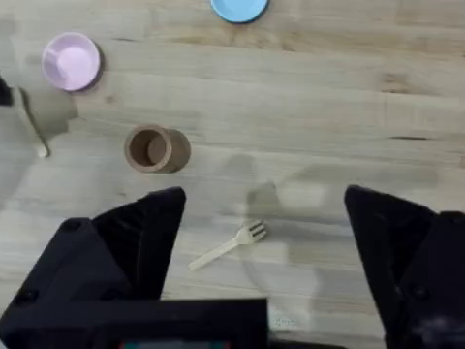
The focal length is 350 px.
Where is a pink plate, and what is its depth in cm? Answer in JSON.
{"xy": [71, 54], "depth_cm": 48.3}
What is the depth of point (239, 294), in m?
0.467
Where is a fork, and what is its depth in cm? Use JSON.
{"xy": [252, 231], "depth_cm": 46.4}
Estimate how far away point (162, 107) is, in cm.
48.0
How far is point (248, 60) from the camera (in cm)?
47.7
